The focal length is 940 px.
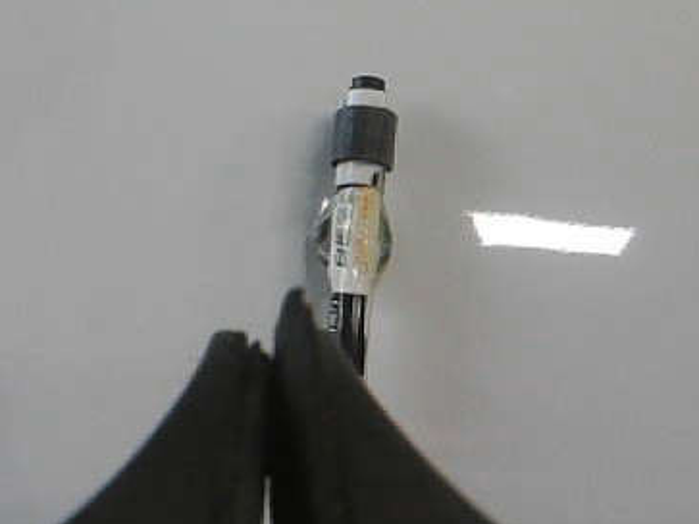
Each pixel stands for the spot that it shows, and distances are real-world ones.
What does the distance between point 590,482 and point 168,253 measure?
0.586 feet

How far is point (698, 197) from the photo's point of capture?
1.253ft

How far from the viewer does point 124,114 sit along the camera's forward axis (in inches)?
14.18

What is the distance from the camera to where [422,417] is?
14.29 inches

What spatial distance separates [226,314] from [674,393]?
0.172 m

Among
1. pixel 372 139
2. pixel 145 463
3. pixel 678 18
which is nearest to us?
pixel 145 463

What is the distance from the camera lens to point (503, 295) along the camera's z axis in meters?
0.370

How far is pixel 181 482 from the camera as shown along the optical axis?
0.275 ft

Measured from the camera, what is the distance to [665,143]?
1.256 ft

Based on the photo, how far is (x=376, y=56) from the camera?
374 mm

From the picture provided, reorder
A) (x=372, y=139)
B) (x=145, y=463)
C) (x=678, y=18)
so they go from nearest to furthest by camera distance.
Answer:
(x=145, y=463) < (x=372, y=139) < (x=678, y=18)

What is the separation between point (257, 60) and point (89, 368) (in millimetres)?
135

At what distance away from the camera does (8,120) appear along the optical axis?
354mm

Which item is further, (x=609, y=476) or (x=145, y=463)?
(x=609, y=476)

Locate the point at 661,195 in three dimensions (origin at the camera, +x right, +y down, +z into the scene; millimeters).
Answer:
(121, -27, 381)

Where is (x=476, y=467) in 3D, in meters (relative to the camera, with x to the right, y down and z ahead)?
(0.046, 0.075, 0.363)

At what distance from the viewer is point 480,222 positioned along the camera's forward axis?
0.372m

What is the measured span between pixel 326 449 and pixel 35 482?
0.285m

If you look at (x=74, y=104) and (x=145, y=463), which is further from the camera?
(x=74, y=104)

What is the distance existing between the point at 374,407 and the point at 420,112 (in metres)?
0.282

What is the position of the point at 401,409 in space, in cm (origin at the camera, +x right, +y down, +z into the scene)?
(1.9, 5.5, 36.2)

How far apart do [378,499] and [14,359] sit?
29.4 centimetres

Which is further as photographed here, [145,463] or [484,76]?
[484,76]
